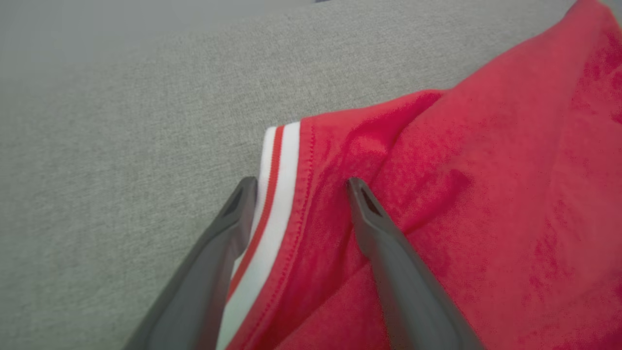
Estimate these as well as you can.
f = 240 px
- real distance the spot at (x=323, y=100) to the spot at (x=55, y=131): 159 millimeters.
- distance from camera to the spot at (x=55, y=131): 132 millimeters.
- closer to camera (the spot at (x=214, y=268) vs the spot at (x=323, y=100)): The spot at (x=214, y=268).
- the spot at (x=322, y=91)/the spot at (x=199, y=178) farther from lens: The spot at (x=322, y=91).
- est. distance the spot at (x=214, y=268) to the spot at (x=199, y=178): 65 millimeters.
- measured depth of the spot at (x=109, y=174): 119 millimeters.
